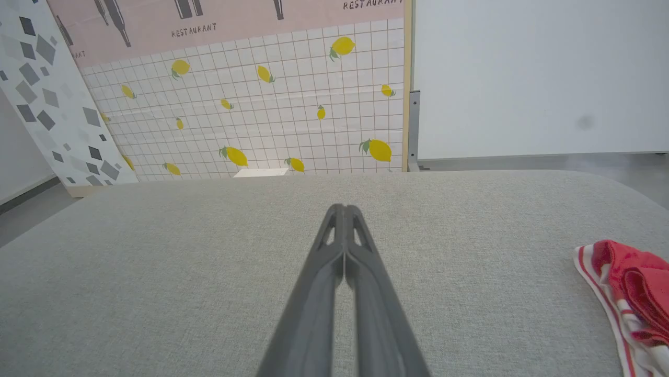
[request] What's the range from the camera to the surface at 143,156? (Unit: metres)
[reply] Depth: 1.176 m.
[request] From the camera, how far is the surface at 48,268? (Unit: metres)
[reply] I'd estimate 0.340 m.
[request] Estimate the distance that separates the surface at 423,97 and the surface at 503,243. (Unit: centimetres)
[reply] Estimated: 86.8 cm.
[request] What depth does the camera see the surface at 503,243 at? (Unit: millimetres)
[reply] Estimated at 285 mm.
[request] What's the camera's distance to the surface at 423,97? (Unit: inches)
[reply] About 40.5 in.
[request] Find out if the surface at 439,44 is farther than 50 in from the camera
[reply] No.
